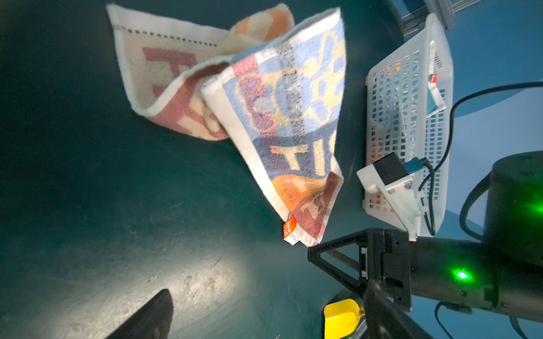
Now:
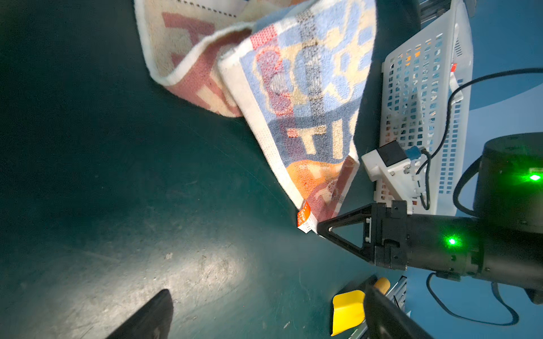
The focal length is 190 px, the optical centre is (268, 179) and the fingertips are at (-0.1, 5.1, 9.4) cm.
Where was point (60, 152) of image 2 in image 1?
[42, 187]
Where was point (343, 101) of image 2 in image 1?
[322, 123]
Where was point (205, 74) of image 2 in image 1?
[185, 105]
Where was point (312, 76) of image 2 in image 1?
[293, 100]
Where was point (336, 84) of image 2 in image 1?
[315, 108]
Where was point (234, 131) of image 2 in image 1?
[217, 153]
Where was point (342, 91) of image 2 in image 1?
[321, 113]
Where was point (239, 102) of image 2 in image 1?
[223, 123]
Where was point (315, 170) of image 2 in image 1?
[300, 184]
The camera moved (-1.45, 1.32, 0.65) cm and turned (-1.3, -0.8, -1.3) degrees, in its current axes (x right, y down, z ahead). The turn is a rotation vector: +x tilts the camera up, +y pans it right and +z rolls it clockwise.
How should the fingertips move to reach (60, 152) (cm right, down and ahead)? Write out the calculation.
In image 1: (42, 187)
Lens distortion: small, but non-square pixels can throw off triangulation
Depth by eye ~ 11.0 cm
Right of the camera = (x - centre x) * depth / focal length = (60 - 268) * 11.0 / 190 = -12.0 cm
Down from the camera = (y - centre y) * depth / focal length = (152 - 179) * 11.0 / 190 = -1.6 cm
From the fingertips = (right, down, depth) - fingertips = (-12.0, -1.6, 11.0) - (-0.1, 5.1, 9.4) = (-11.9, -6.7, 1.6) cm
Between the fingers? no
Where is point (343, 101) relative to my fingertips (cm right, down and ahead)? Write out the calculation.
In image 1: (322, 123)
Lens distortion: small
With the camera's turn undone = (322, 123) rotated by (1.3, 0.8, 1.3) degrees = (327, 119)
Parallax in y = 119 - 101 = 18 px
Pixels from centre = 119 - 179 = -60 px
Depth = (focal length * move down - pixels from centre * move ahead) / parallax = (190 * 1.32 - (-60) * 0.65) / 18 = (250.8 - (-39)) / 18 = 289.8 / 18 = 16.1 cm
Right of the camera ~ 6.4 cm
Down from the camera ~ -6.2 cm
From the fingertips = (right, down, depth) - fingertips = (6.4, -6.2, 16.1) - (-0.1, 5.1, 9.4) = (6.5, -11.3, 6.7) cm
Between the fingers? no
